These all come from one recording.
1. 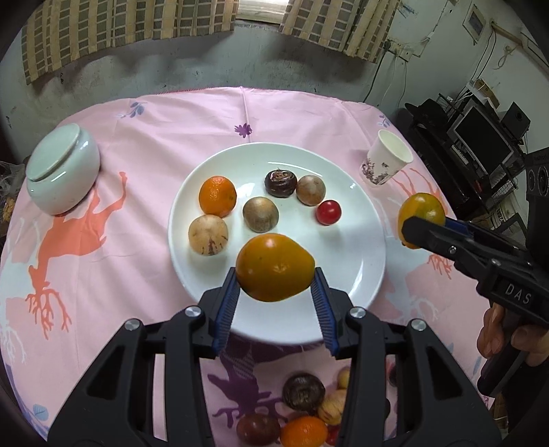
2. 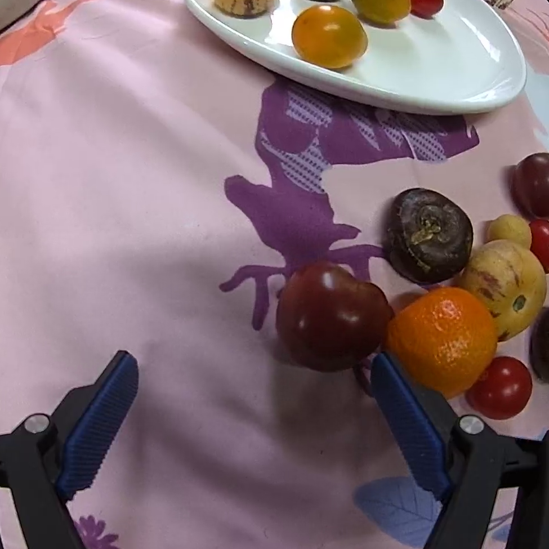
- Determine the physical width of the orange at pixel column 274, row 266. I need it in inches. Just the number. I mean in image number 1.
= 1.5
